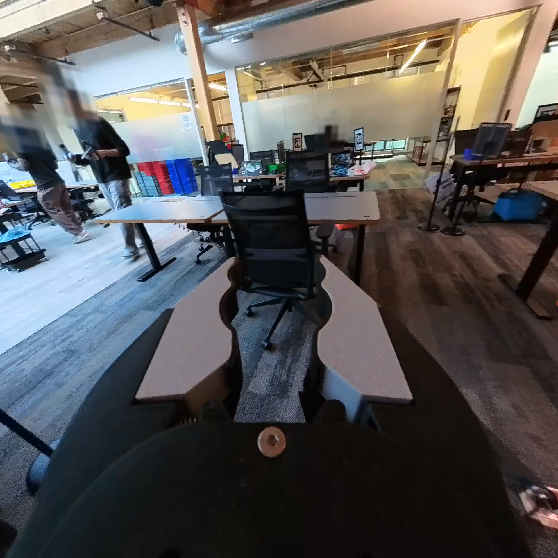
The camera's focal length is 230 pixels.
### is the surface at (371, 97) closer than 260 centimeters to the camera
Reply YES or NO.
NO

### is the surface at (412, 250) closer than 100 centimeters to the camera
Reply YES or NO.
NO

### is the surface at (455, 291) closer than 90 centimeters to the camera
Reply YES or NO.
NO

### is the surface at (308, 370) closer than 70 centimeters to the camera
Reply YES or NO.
NO

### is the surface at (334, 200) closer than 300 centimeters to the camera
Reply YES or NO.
YES

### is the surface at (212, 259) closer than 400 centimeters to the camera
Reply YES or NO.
YES

